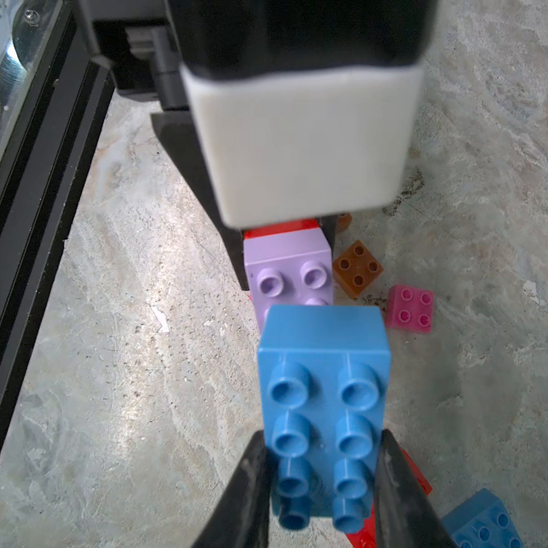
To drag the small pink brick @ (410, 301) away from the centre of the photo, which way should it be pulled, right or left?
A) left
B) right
B
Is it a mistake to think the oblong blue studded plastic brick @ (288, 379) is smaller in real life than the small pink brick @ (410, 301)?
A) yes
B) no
B
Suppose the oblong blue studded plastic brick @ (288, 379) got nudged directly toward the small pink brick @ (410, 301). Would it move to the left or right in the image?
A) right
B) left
A
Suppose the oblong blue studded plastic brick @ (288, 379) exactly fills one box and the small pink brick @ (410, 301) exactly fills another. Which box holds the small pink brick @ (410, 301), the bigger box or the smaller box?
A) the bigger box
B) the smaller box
A
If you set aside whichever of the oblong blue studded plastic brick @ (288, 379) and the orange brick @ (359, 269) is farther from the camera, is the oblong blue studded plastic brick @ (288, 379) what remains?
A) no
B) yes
B
